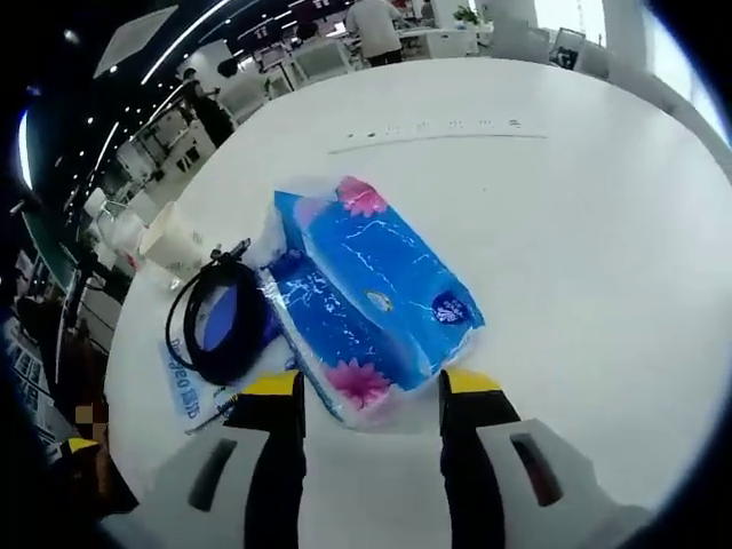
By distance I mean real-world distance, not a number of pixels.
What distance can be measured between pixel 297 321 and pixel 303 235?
5.4 cm

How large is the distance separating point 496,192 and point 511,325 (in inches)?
4.65

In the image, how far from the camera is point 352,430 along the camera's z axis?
4.70 inches

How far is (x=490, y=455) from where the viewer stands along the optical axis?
0.156ft

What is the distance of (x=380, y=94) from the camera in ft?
1.283

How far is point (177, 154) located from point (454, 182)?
5347mm

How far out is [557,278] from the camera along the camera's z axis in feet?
0.422

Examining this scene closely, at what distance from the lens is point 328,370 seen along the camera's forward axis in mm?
128

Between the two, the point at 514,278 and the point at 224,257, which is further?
the point at 224,257

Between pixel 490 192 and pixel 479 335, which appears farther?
pixel 490 192

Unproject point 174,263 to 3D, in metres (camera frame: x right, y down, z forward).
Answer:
(-0.201, -0.008, 0.190)

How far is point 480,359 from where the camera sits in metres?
0.122

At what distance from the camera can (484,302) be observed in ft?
0.455

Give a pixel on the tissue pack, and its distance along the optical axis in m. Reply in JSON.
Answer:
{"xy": [372, 301], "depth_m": 0.109}

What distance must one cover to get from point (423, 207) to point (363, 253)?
97 millimetres

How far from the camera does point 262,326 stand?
161 millimetres

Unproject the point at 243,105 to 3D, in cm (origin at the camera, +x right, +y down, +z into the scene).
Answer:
(-127.0, -166.2, 176.0)

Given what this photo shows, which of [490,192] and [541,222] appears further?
[490,192]
